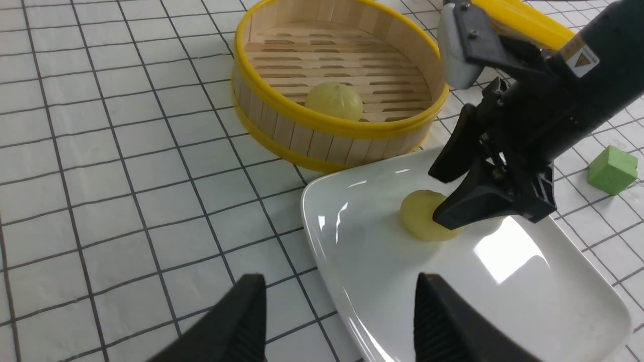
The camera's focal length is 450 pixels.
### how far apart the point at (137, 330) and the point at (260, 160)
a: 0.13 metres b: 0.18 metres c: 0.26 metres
b

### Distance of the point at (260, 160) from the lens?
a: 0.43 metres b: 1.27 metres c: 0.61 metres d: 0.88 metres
a

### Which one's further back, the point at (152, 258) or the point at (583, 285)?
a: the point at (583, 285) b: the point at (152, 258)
a

